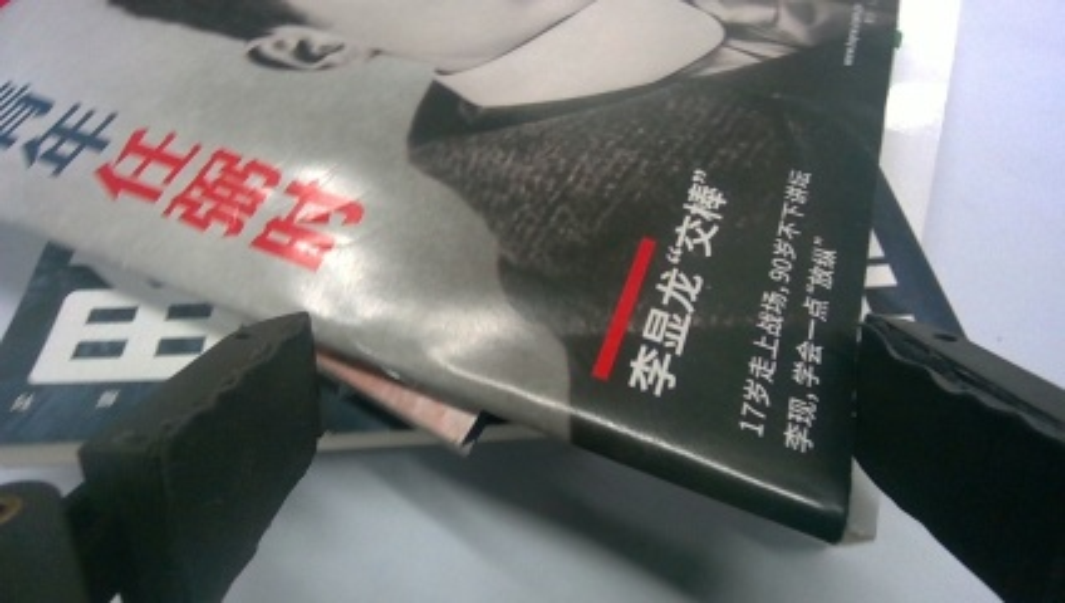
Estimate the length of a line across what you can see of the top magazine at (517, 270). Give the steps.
Physical size ≈ 13.0 cm
Endpoints: (136, 270), (865, 270)
Apparent size = 865 - 136 = 729 px
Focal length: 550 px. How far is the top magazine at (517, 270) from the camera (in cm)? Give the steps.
Distance = focal length × physical size / apparent size = 550 × 13.0 / 729 = 9.8 cm
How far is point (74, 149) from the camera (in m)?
0.103
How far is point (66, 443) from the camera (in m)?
0.092
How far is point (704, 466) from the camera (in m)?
0.073
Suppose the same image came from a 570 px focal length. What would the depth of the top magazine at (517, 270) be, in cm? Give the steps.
Distance = focal length × physical size / apparent size = 570 × 13.0 / 729 = 10.2 cm
